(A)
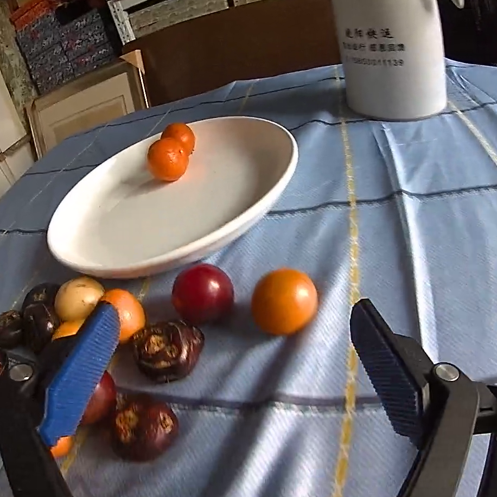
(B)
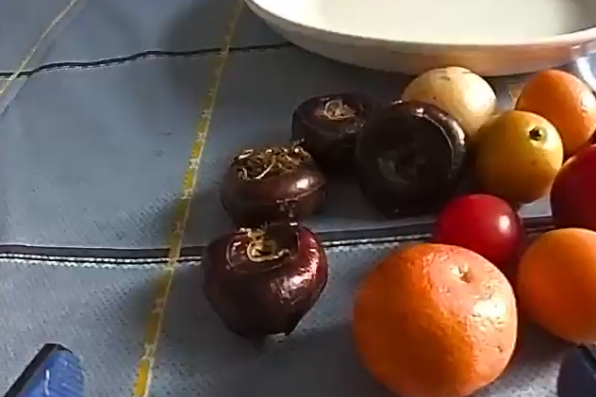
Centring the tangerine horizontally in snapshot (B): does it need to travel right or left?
Left

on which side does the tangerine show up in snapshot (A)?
Left

